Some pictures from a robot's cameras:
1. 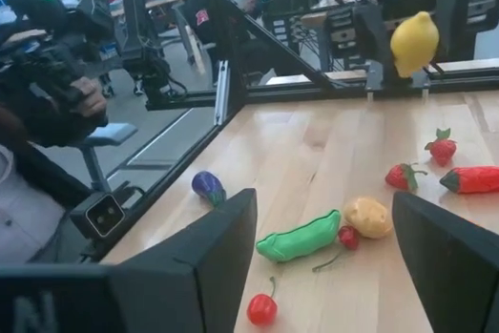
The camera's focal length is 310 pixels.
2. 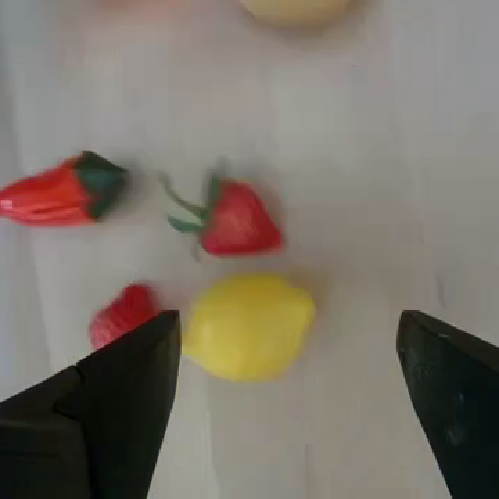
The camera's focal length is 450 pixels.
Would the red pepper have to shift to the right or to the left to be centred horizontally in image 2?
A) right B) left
A
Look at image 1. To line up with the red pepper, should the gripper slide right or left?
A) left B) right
B
